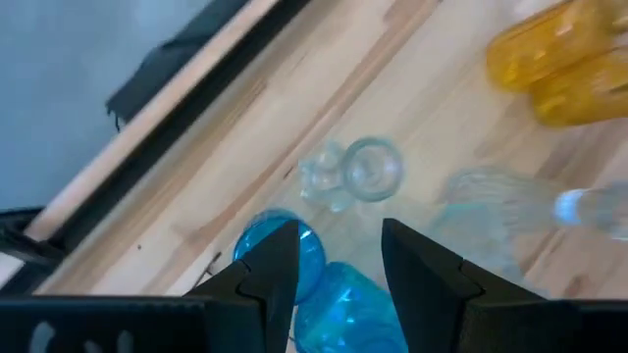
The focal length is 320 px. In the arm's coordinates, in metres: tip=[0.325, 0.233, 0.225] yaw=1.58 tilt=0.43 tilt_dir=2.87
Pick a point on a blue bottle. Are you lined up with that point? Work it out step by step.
Blue bottle: at (345, 322)
Where the gripper would land: (298, 211)
Gap right in the image ≈ 0.018 m
Gap up in the image ≈ -0.064 m
Image right, in the arm's axes = (cos(yaw), sin(yaw)) = (cos(1.58), sin(1.58)) = (-0.009, 1.000)
Image up, in the arm's axes = (-sin(yaw), cos(yaw)) = (-1.000, -0.009)
Move = gap right × image right + gap up × image up = 0.018 × (-0.009, 1.000) + (-0.064) × (-1.000, -0.009) = (0.064, 0.019) m
Goal = tip + move = (0.325, 0.233) + (0.064, 0.019) = (0.389, 0.252) m
Distance to move = √(0.064² + 0.019²) = 0.067 m
Lined up (within 0.02 m)? 0.067 ≥ 0.02, so no
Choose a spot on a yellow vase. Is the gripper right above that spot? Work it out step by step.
Yellow vase: at (563, 34)
Where the gripper would land: (298, 211)
Gap right in the image ≈ 0.200 m
Gap up in the image ≈ 0.141 m
Image right, in the arm's axes = (cos(yaw), sin(yaw)) = (cos(1.58), sin(1.58)) = (-0.009, 1.000)
Image up, in the arm's axes = (-sin(yaw), cos(yaw)) = (-1.000, -0.009)
Move = gap right × image right + gap up × image up = 0.200 × (-0.009, 1.000) + 0.141 × (-1.000, -0.009) = (-0.143, 0.199) m
Goal = tip + move = (0.325, 0.233) + (-0.143, 0.199) = (0.182, 0.432) m
Distance to move = √((-0.143)² + 0.199²) = 0.245 m
Lined up (within 0.02 m)? 0.245 ≥ 0.02, so no
